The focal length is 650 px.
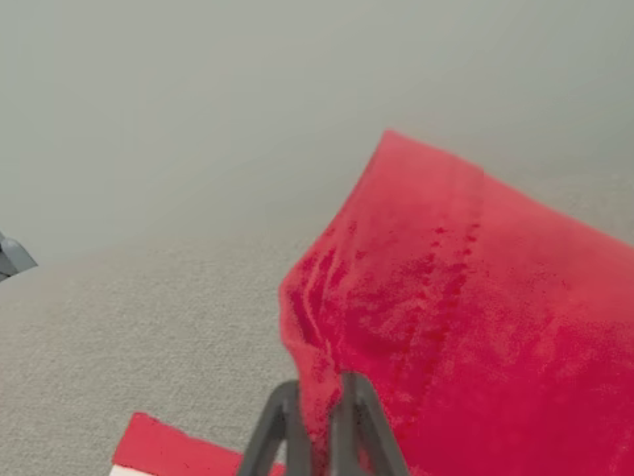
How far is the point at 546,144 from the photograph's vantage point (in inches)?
24.22

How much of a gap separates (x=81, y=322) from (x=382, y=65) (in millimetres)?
374

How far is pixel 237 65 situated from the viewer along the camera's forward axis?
27.14 inches

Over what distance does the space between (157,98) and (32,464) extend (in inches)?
21.03

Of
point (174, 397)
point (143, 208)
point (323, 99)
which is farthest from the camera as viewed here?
point (143, 208)

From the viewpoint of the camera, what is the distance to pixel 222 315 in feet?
1.09

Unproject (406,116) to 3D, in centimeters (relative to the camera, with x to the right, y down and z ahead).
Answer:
(8.5, -11.4, 64.9)

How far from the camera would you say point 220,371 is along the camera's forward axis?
0.29m

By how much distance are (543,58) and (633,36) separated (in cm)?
6.9

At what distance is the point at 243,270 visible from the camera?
0.37m

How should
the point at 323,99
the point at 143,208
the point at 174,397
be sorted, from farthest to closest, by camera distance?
1. the point at 143,208
2. the point at 323,99
3. the point at 174,397

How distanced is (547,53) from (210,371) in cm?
42.5

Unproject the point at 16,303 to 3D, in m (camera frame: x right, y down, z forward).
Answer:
(-0.223, 0.049, 0.477)

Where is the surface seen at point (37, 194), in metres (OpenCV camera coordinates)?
(-0.397, -0.060, 0.939)

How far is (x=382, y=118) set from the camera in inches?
26.03

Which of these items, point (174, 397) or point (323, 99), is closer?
point (174, 397)

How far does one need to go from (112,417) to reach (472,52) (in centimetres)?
44.8

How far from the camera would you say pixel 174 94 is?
74.1 cm

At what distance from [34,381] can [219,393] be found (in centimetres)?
14.0

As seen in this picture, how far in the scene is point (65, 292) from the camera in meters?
0.45

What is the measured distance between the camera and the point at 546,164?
2.044 feet

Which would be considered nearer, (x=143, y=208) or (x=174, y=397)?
(x=174, y=397)
